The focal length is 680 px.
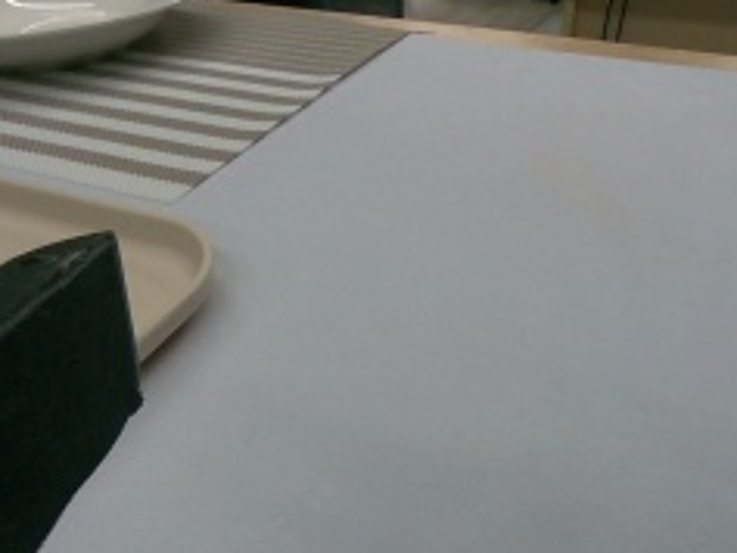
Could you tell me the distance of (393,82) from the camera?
0.375m

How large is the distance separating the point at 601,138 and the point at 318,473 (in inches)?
8.52

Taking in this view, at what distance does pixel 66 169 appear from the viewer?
306 mm

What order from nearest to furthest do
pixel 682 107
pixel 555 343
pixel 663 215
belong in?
pixel 555 343 < pixel 663 215 < pixel 682 107

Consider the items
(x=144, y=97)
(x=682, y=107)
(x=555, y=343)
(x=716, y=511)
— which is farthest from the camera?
(x=144, y=97)

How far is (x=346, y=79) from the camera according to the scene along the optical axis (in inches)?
15.09

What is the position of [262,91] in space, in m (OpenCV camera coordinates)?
(-0.056, -0.100, 0.370)

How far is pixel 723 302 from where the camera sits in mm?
206

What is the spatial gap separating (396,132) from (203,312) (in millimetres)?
145

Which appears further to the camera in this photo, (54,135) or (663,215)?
(54,135)

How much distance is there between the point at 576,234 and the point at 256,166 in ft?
0.464

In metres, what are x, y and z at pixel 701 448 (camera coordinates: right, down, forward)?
(0.082, 0.043, 0.162)

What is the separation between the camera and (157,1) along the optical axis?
1.451 ft

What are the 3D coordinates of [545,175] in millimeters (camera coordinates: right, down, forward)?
(75, -43, 280)

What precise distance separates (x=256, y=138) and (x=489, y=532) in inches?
8.91

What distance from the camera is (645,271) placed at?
22.1 centimetres

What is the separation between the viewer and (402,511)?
0.510 feet

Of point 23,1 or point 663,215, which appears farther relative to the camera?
point 23,1

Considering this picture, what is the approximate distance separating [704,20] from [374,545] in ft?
4.976

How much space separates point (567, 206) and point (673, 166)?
0.060 metres

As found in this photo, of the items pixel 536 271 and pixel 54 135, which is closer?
pixel 536 271

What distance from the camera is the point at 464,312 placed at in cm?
21.1

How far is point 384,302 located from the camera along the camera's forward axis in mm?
218
